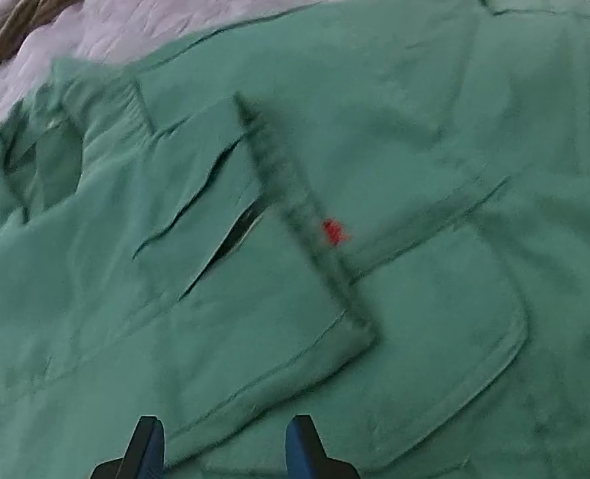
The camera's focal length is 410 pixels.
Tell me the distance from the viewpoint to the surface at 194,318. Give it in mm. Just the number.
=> 161
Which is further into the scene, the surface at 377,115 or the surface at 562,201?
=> surface at 377,115
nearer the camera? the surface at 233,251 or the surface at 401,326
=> surface at 401,326
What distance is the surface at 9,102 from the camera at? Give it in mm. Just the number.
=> 307
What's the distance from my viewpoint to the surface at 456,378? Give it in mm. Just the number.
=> 117
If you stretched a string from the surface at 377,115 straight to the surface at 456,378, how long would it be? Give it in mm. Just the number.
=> 104
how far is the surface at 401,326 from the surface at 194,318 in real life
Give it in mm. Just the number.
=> 82
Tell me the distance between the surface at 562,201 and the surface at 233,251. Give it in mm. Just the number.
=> 127
